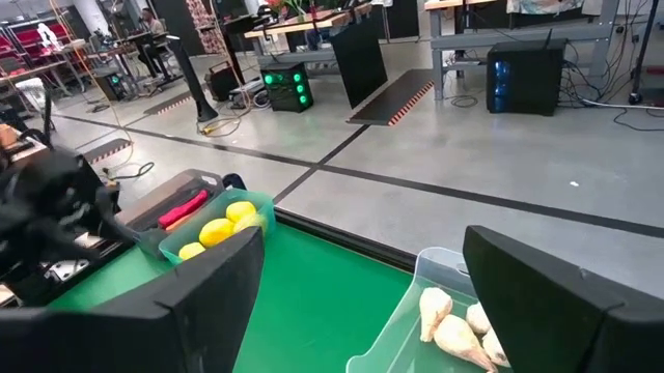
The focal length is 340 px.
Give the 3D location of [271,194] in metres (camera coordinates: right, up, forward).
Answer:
(-0.428, -0.068, 2.494)

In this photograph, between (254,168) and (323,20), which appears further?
(323,20)

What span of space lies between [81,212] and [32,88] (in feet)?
19.30

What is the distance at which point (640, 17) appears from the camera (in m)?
2.71

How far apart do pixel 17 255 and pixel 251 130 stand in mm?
3386

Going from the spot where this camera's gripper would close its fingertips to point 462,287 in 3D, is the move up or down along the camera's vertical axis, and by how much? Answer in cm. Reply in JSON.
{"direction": "down", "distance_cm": 10.9}

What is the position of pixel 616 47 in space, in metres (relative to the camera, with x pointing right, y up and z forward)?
(2.462, 1.182, 2.876)

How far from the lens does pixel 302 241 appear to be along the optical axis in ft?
2.03

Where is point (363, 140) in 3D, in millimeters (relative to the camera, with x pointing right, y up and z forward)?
(291, 381, 2892)

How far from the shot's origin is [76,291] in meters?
0.65

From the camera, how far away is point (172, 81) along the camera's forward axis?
18.994ft

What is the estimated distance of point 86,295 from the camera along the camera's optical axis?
25.00 inches

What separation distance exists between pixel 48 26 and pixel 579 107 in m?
6.50

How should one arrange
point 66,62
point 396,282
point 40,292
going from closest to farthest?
point 396,282 → point 40,292 → point 66,62

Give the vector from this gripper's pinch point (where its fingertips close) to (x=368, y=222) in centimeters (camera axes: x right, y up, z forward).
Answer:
(22.0, -20.1, 188.5)

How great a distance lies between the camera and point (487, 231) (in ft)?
0.33

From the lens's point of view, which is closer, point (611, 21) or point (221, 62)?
point (611, 21)

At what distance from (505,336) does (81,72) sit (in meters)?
6.69

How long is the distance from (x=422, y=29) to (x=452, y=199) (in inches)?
154.35

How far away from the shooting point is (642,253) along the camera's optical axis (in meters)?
1.41

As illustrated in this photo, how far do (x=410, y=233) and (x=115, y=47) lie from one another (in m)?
5.24

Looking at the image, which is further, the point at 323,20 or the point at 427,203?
the point at 323,20

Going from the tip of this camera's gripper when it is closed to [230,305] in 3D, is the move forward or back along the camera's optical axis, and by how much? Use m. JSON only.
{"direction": "back", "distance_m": 0.029}

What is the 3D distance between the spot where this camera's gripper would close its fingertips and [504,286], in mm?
42

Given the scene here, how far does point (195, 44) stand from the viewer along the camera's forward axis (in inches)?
197.98

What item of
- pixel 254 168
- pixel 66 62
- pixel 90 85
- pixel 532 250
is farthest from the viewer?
pixel 90 85

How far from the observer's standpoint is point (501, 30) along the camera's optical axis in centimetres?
272.9
